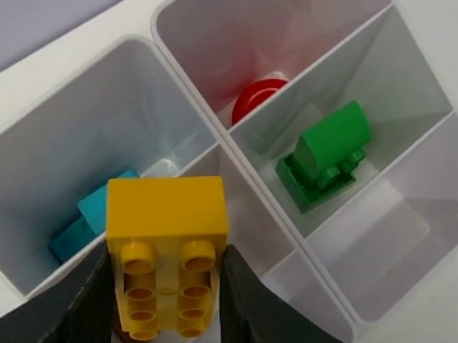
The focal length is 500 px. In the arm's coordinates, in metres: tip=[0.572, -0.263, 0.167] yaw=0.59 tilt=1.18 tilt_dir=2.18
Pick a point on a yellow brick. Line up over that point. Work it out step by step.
Yellow brick: at (166, 236)
Where the gripper would land: (168, 253)
Gap right in the image ≈ 0.001 m
Gap up in the image ≈ 0.001 m
Image right, in the arm's axes = (cos(yaw), sin(yaw)) = (cos(0.59), sin(0.59)) = (0.831, 0.556)
Image up, in the arm's axes = (-sin(yaw), cos(yaw)) = (-0.556, 0.831)
Move = gap right * image right + gap up * image up = 0.001 * (0.831, 0.556) + 0.001 * (-0.556, 0.831) = (0.000, 0.001) m
New position = tip + move = (0.572, -0.263) + (0.000, 0.001) = (0.572, -0.262) m
Distance to move = sqrt(0.000^2 + 0.001^2) = 0.001 m
Already lined up (within 0.02 m)? 0.001 < 0.02, so yes
